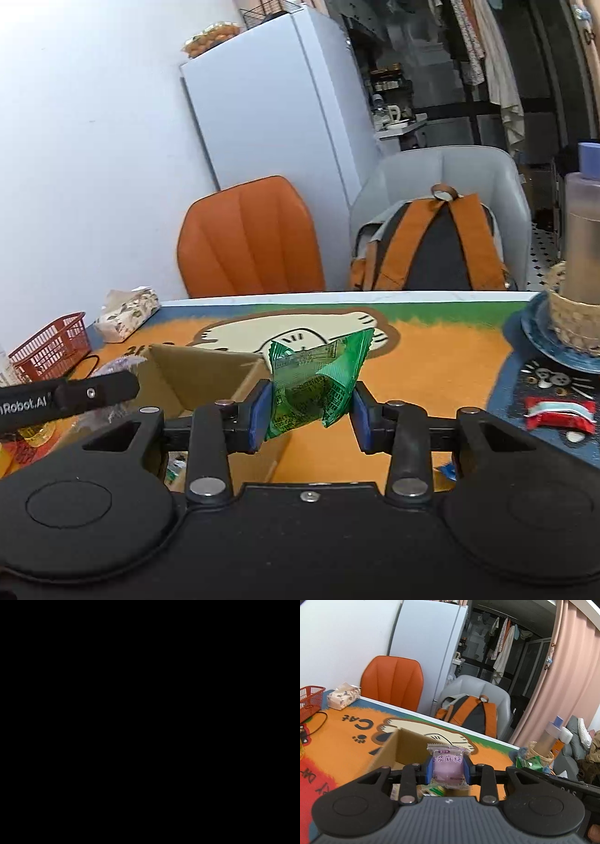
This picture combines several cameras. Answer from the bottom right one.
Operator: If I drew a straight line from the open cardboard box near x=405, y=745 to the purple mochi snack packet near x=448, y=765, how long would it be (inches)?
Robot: 7.0 inches
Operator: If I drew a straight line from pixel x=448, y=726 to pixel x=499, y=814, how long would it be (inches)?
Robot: 20.1 inches
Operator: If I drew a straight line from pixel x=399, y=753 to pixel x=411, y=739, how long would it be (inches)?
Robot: 2.1 inches
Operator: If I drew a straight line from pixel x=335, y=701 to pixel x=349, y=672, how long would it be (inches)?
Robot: 17.1 inches
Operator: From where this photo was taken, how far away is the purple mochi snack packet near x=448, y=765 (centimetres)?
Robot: 13.3 centimetres
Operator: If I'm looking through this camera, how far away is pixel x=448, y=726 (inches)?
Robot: 22.0 inches
